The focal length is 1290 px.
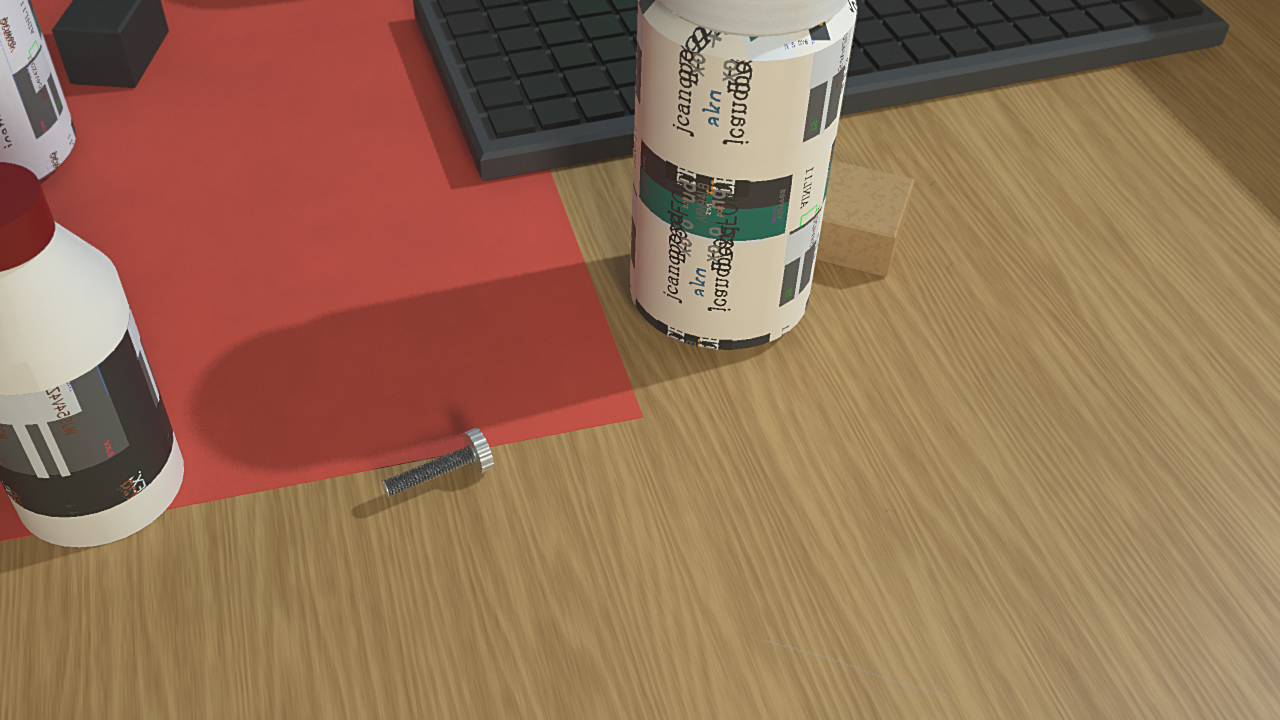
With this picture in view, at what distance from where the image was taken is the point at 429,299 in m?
0.47

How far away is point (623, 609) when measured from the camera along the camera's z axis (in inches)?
15.12

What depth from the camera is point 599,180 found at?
0.53 metres

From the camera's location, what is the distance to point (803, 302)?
0.46m

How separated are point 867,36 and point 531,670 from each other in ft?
1.11

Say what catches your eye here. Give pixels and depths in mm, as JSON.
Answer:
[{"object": "bolt", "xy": [445, 464], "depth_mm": 409}]

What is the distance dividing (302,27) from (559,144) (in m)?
0.16

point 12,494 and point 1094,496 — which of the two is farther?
point 1094,496

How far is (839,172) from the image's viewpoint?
0.50 metres

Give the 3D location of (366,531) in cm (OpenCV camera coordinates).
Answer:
(-8.5, 5.3, 40.1)

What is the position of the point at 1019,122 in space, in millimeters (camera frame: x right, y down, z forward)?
(166, -104, 564)

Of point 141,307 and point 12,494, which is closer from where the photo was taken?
point 12,494

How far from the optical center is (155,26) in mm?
577

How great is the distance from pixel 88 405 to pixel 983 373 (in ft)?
0.96

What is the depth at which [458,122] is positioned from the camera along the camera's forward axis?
21.53 inches

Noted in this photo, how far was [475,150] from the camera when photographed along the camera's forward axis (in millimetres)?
520

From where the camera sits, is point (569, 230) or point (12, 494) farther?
point (569, 230)
